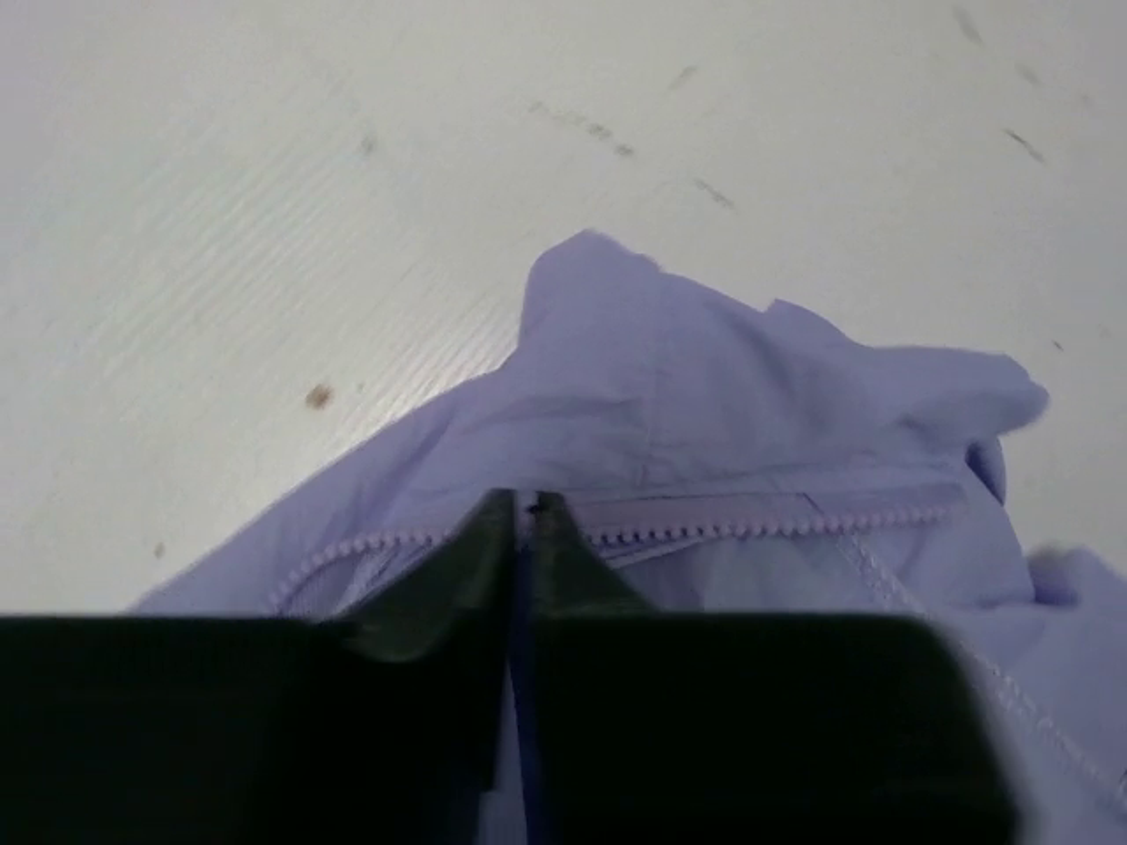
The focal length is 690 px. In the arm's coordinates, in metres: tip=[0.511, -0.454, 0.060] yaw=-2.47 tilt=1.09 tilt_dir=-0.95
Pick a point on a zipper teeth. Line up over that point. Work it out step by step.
Zipper teeth: pixel (886, 518)
Going straight down, the gripper lands at: (525, 506)
Gap right in the image ≈ 0.093 m
Gap up in the image ≈ 0.000 m
Image right, in the arm's axes = (cos(yaw), sin(yaw)) = (cos(-2.47), sin(-2.47)) = (-0.783, -0.622)
Image up, in the arm's axes = (-sin(yaw), cos(yaw)) = (0.622, -0.783)
Move = gap right × image right + gap up × image up = 0.093 × (-0.783, -0.622) + 0.000 × (0.622, -0.783) = (-0.073, -0.058) m
Target = tip + move = (0.511, -0.454) + (-0.073, -0.058) = (0.438, -0.512) m
Length of the move = √((-0.073)² + (-0.058)²) = 0.093 m
Lined up already (within 0.02 m)? 0.093 ≥ 0.02, so no
